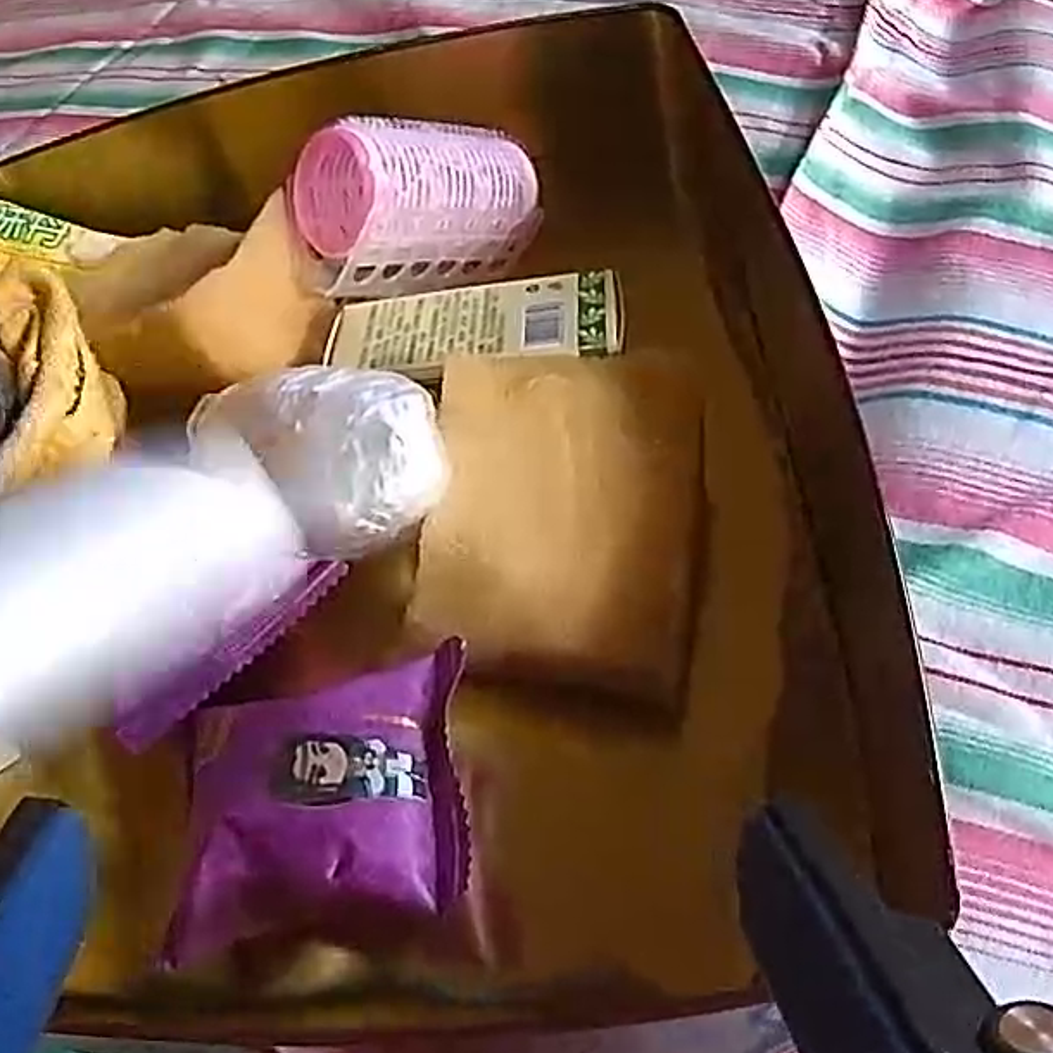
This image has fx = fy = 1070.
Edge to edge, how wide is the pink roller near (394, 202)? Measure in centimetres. Approx. 4.3 cm.
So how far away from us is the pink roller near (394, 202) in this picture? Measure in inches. Approx. 9.7 in.
